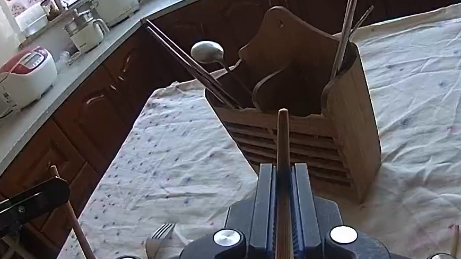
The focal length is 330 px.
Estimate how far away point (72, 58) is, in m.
1.475
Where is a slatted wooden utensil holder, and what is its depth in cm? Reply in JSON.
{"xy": [288, 60], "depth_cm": 32.1}
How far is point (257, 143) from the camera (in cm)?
33.6
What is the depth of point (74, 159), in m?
1.033
